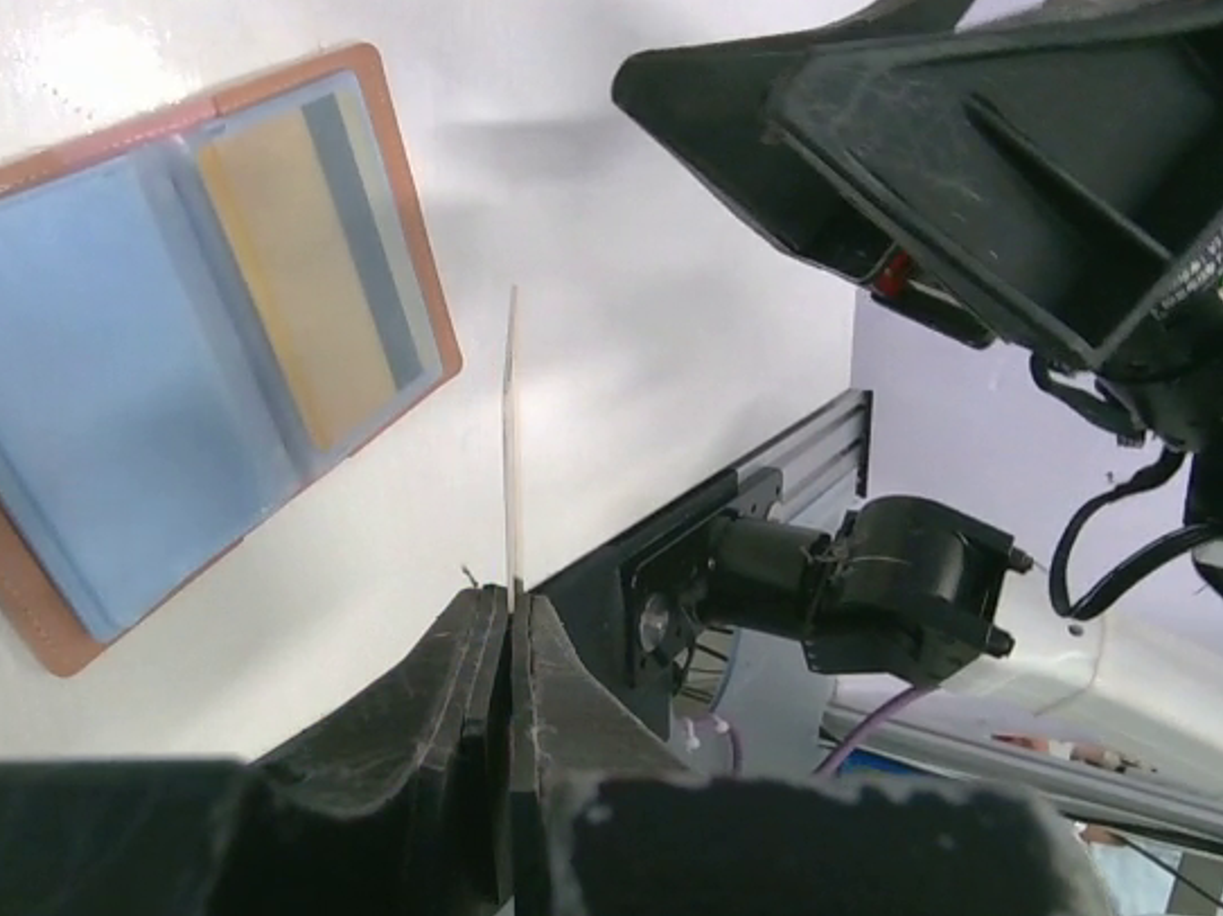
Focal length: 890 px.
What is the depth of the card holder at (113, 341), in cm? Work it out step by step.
Actual span ≈ 10.3 cm
Edge pixels: (73, 142), (220, 552)
Span in pixels = √((220 − 73)² + (552 − 142)²) = 436 px
Depth = focal length × actual span ÷ span in pixels = 890 × 10.3 ÷ 436 = 21.0 cm
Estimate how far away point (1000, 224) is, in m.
0.169
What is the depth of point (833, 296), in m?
0.631
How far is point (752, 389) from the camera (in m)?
0.536
